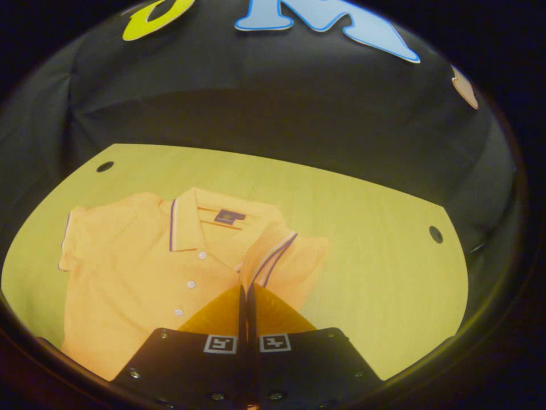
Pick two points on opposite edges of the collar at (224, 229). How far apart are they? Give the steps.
Actual span ≈ 12.9 cm
Edges: (170, 217), (259, 238)
Apparent span = √((259 - 170)² + (238 - 217)²) = 91 px
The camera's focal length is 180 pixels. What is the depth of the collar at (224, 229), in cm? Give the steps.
Depth = focal length · actual span / apparent span = 180 · 12.9 / 91 = 25.5 cm
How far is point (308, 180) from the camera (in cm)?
36.9
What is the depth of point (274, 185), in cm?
34.5
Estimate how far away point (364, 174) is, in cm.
37.3
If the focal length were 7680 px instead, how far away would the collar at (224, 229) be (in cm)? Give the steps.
Depth = focal length · actual span / apparent span = 7680 · 12.9 / 91 = 1088.7 cm
